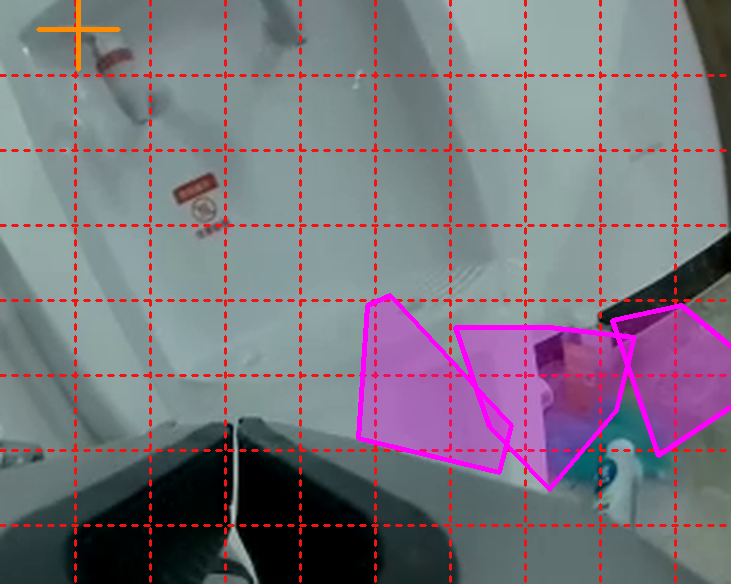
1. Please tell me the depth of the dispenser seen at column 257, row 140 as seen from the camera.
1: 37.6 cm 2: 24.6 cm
2
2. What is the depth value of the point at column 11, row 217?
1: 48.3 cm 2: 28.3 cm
1
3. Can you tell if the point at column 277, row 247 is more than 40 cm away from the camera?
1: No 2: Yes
1
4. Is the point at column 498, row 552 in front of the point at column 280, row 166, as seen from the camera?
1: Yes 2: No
1
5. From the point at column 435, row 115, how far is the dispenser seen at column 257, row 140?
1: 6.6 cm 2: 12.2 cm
2
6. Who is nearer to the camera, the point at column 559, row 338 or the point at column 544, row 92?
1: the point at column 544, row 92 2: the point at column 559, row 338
1
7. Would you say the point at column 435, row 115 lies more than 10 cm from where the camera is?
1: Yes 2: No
1
